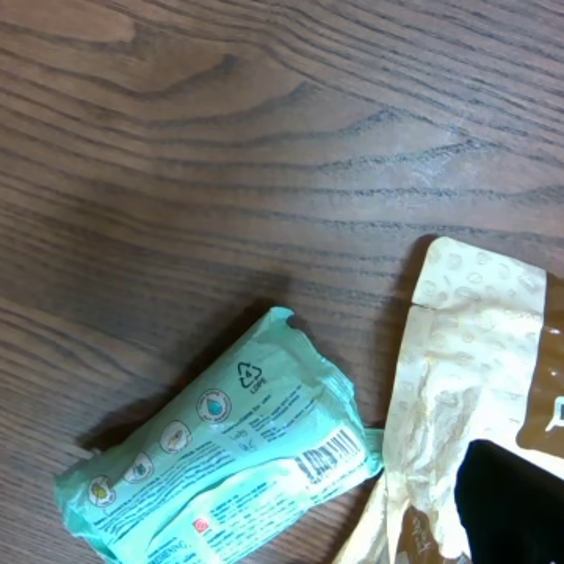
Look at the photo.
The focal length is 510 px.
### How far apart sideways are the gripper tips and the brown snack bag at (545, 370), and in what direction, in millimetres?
116 millimetres right

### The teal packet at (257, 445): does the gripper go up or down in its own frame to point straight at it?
down

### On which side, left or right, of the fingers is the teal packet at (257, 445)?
right

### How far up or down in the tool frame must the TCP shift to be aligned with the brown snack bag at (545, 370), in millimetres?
31 millimetres down

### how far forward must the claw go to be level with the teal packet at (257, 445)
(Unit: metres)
approximately 0.077 metres

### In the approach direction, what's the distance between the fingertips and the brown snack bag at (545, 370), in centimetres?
approximately 7.2 centimetres

